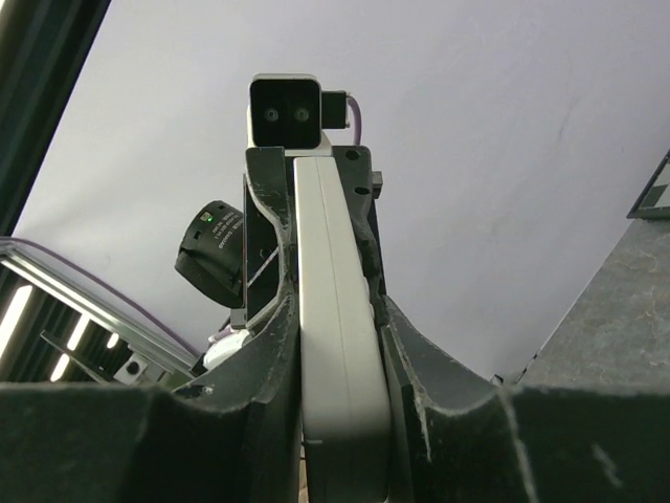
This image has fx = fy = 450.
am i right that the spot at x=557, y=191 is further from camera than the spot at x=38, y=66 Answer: no
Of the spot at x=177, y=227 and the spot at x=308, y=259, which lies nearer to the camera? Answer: spot at x=308, y=259
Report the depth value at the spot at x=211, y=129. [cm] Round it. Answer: 79
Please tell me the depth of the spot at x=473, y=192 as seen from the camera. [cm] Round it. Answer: 75
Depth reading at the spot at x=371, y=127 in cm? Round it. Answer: 75
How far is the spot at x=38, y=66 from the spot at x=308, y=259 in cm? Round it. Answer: 187
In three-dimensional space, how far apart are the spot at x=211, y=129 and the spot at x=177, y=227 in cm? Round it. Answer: 19
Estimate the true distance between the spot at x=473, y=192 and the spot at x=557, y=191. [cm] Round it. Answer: 13
